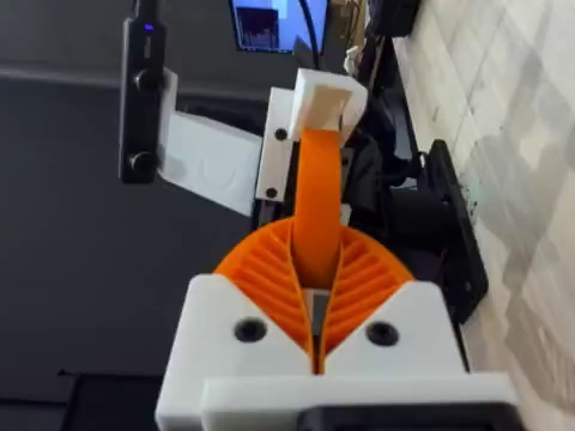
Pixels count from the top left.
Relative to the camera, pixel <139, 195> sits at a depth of 110.7 inches.
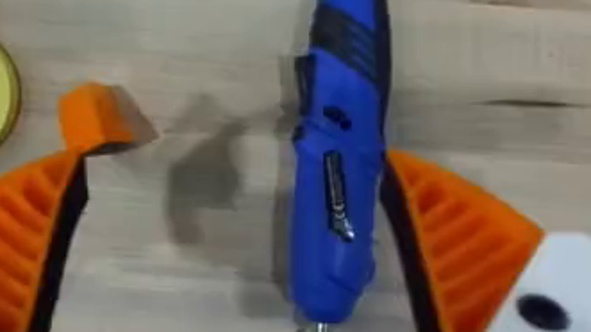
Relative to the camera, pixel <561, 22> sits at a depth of 16.3 inches.
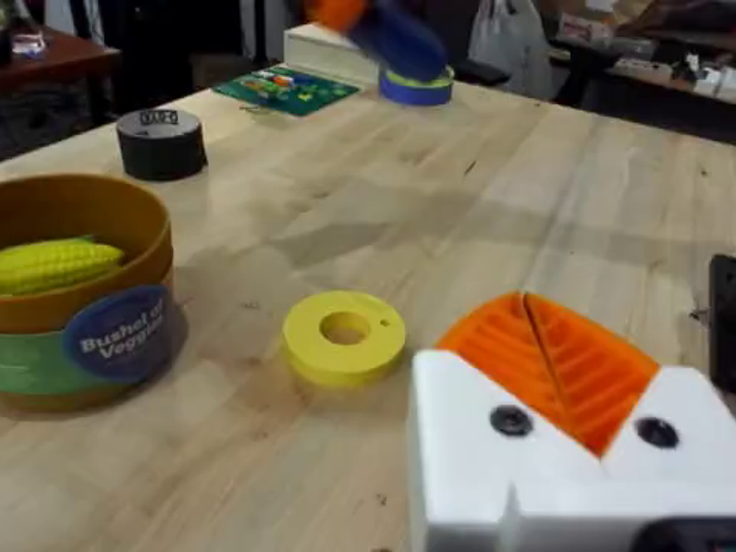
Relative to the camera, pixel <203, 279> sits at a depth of 18.3 inches.
